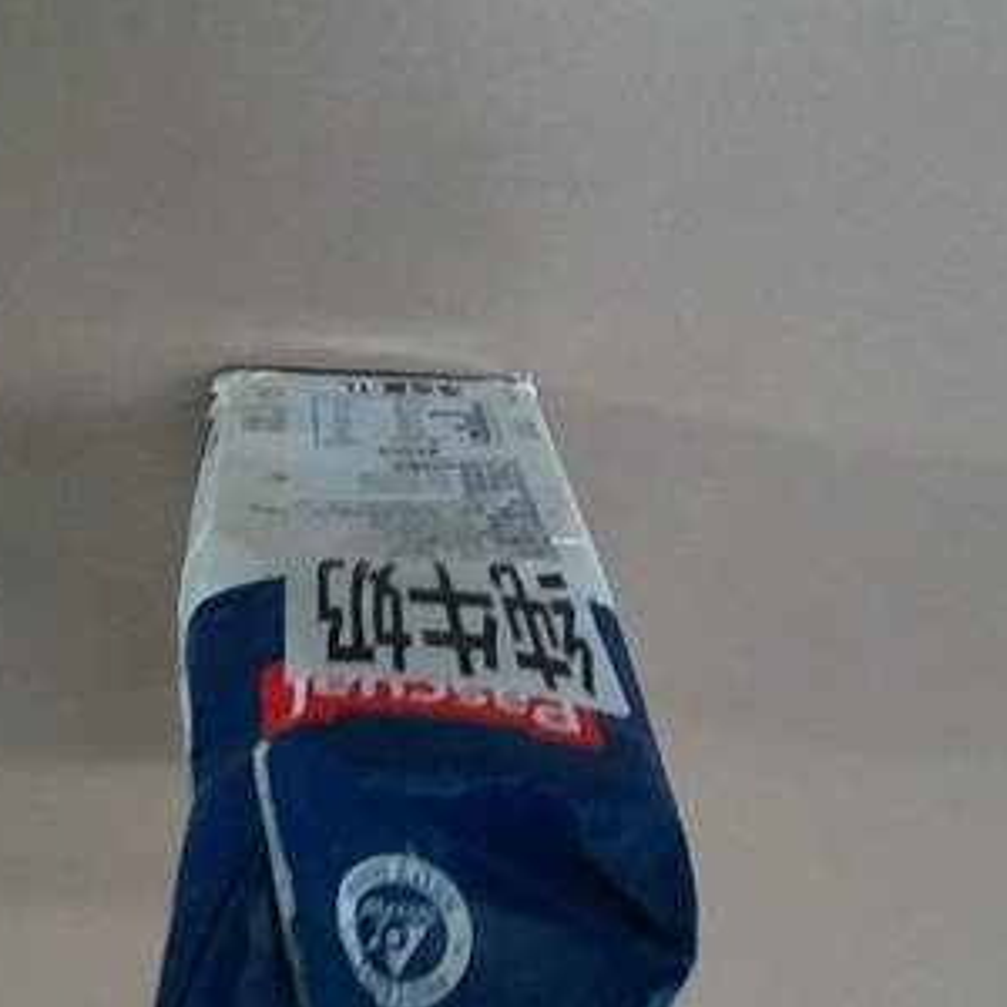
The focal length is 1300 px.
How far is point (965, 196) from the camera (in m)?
0.304
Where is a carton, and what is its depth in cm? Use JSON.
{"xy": [421, 787], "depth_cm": 16.3}
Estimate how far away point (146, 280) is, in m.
0.291
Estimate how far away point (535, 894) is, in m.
0.157
